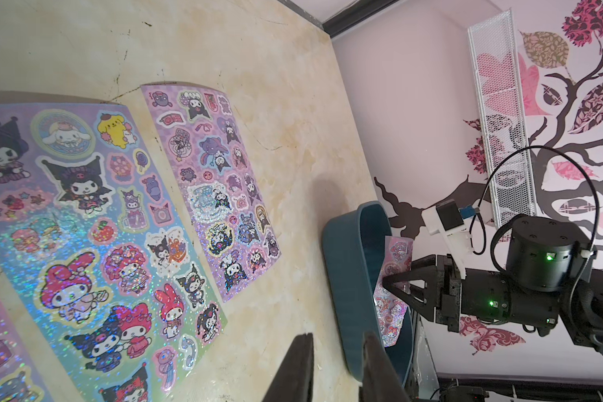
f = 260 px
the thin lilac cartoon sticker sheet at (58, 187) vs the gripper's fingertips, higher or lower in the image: Higher.
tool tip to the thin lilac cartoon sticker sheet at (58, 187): 16.2 centimeters.
